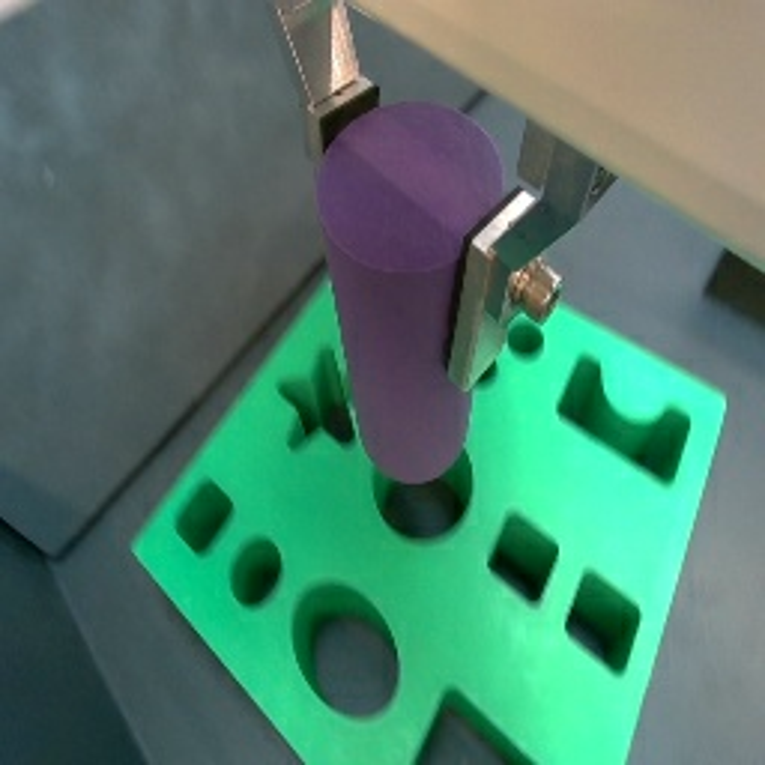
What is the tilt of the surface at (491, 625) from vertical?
90 deg
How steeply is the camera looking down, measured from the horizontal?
55 deg
